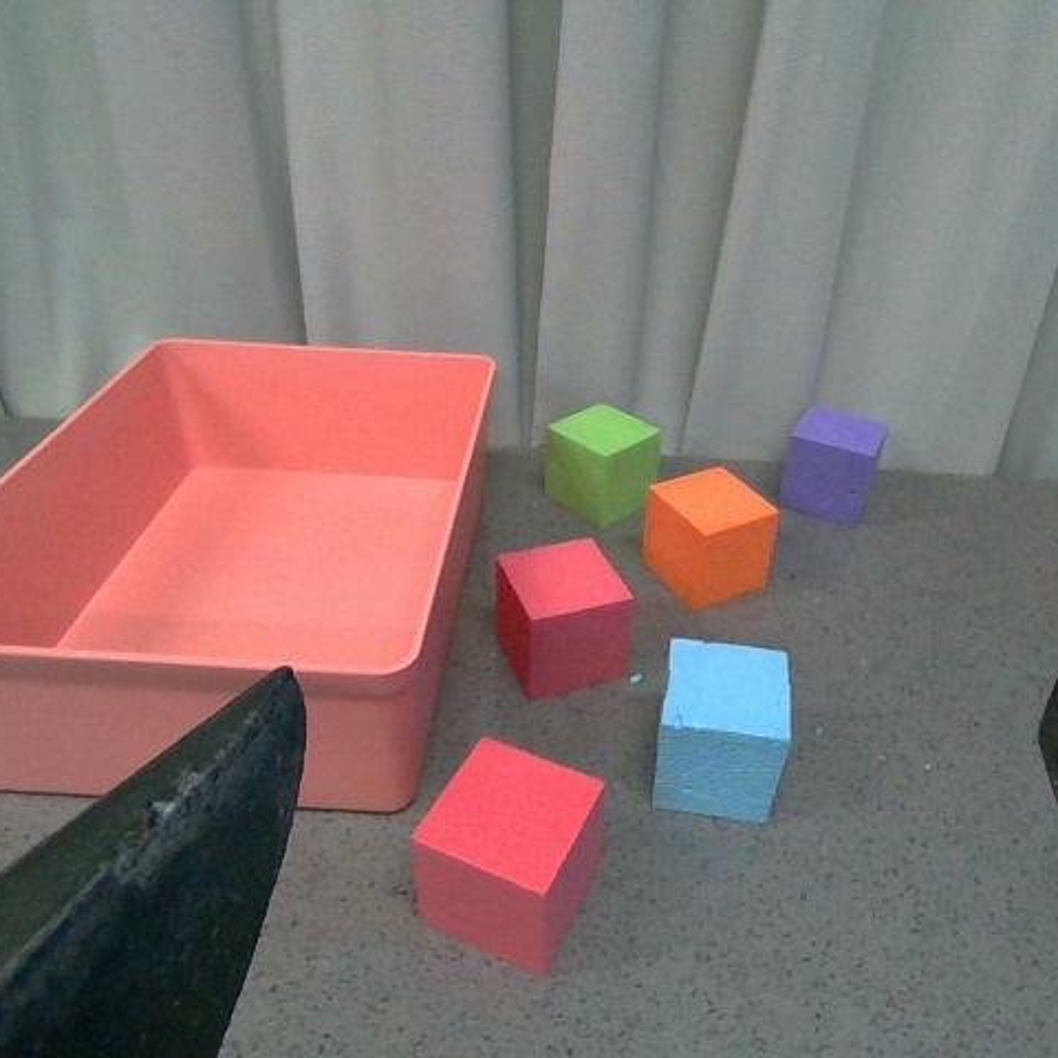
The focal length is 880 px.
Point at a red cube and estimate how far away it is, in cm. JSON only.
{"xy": [505, 849], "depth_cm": 34.4}
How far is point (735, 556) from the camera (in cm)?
56.5
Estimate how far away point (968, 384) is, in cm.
70.2
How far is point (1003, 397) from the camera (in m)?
0.710
